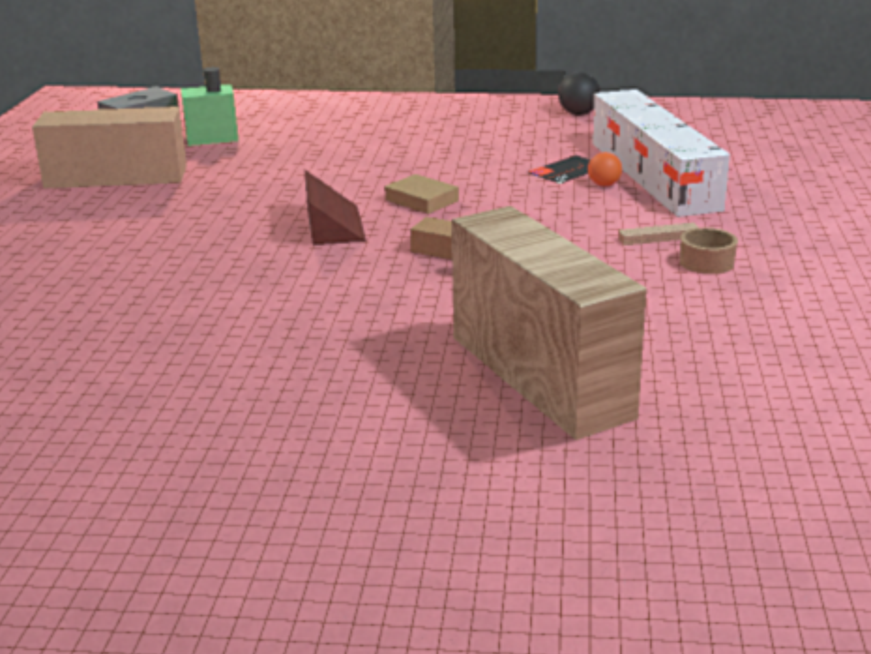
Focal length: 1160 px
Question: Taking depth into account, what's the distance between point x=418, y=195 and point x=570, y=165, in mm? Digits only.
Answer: 219

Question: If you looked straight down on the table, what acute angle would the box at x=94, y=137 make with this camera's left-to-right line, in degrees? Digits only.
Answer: 4

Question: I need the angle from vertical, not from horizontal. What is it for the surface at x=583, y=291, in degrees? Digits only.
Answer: 90

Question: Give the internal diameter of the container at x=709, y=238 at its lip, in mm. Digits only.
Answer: 46

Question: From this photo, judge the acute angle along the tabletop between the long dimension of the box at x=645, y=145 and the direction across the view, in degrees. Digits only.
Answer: 76

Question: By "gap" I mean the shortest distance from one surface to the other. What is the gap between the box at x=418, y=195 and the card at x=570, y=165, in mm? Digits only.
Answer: 116

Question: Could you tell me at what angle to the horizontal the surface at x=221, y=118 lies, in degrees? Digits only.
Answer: 90

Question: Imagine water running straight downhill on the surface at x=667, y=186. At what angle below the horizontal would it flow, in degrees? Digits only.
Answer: 90

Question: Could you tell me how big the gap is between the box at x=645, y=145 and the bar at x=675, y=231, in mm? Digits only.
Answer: 39

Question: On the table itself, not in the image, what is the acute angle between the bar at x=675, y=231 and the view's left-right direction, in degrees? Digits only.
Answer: 11

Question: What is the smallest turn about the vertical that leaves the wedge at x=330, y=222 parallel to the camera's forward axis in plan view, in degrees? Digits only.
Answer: 8

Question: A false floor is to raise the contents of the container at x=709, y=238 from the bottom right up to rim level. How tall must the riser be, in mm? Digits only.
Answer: 22

